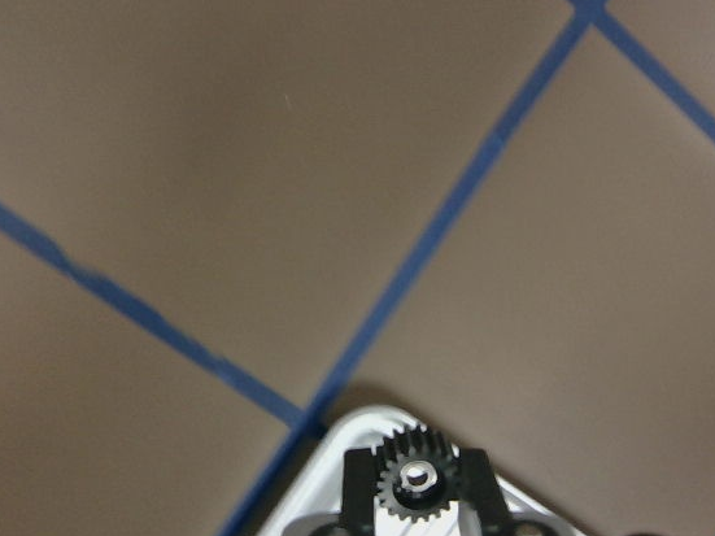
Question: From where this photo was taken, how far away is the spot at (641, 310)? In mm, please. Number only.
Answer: 310

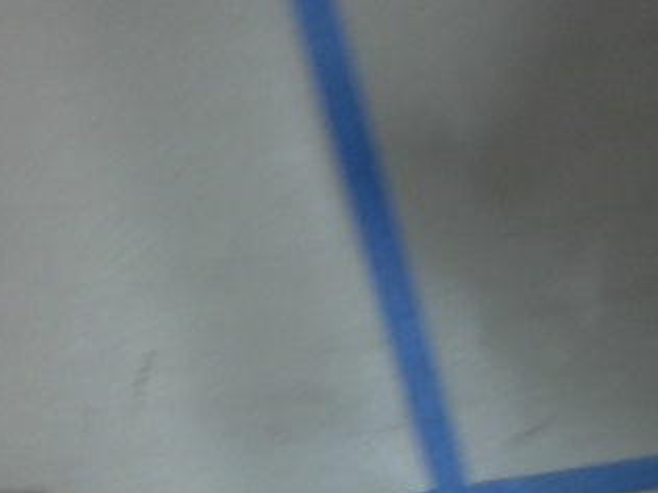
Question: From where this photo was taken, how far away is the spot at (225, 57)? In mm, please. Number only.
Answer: 231

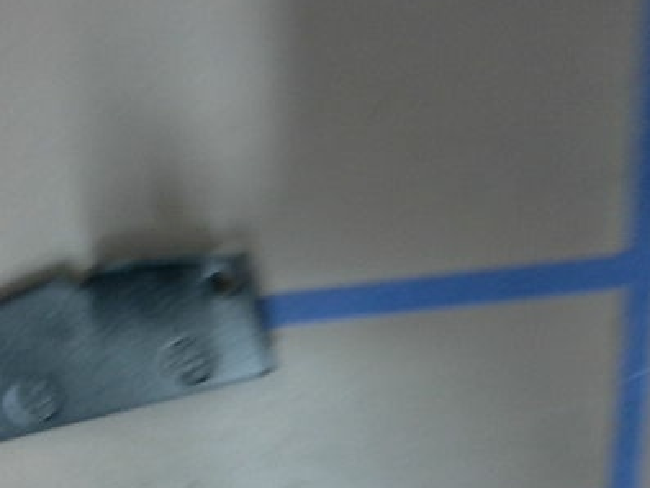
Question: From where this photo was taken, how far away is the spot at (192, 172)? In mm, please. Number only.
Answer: 201

